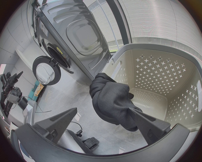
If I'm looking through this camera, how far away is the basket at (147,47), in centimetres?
15.5
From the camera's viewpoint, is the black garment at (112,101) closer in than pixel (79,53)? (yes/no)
yes
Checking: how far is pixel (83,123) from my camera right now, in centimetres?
41.8
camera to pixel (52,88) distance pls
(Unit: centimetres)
137.0
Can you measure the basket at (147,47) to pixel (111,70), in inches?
7.2
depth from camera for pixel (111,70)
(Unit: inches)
6.9
